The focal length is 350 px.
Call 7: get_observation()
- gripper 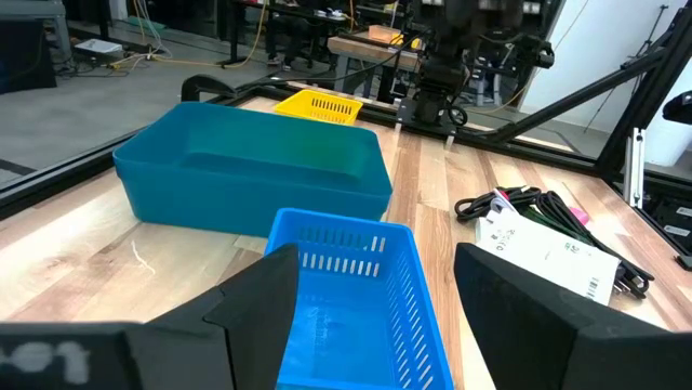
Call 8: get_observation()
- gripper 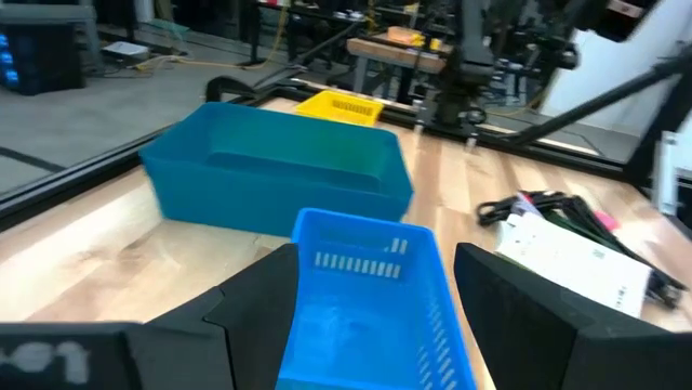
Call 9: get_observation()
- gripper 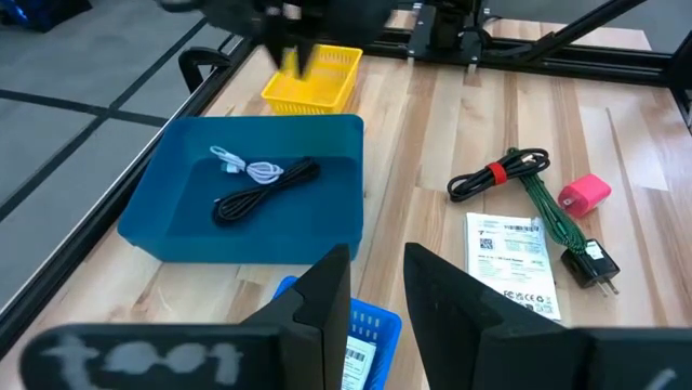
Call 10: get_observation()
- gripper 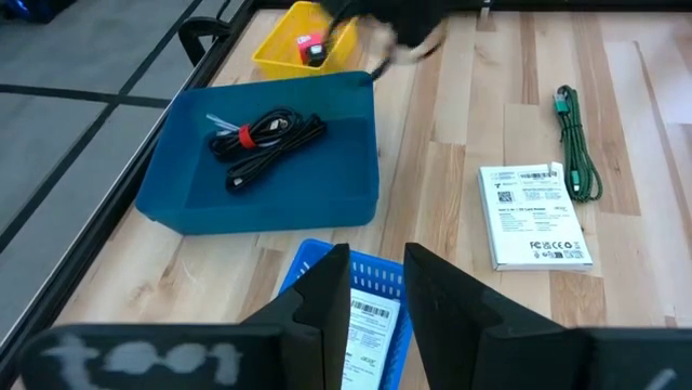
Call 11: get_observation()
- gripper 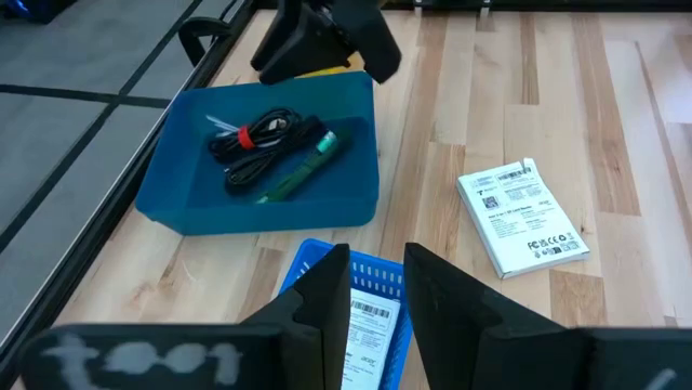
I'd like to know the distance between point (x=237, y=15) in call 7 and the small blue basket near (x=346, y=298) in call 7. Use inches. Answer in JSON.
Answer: {"value_in": 219.7}
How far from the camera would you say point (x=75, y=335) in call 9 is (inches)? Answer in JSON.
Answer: {"value_in": 1.4}
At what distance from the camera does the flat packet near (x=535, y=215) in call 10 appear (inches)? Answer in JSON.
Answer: {"value_in": 13.9}
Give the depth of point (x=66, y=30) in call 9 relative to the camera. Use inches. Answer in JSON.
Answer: {"value_in": 107.1}
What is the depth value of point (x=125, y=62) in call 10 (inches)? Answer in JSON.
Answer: {"value_in": 89.1}
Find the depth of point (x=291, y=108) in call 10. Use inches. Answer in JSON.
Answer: {"value_in": 17.3}
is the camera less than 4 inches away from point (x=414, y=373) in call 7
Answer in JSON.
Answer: {"value": false}
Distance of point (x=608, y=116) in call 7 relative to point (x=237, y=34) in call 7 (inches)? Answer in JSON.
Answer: {"value_in": 186.1}
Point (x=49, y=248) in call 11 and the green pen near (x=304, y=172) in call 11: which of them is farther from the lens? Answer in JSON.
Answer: {"value": "point (x=49, y=248) in call 11"}
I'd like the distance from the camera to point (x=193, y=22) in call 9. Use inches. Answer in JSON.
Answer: {"value_in": 108.0}
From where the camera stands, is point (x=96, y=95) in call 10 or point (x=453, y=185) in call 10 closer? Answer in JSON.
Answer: {"value": "point (x=453, y=185) in call 10"}
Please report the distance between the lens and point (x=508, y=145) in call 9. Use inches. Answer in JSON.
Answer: {"value_in": 19.7}
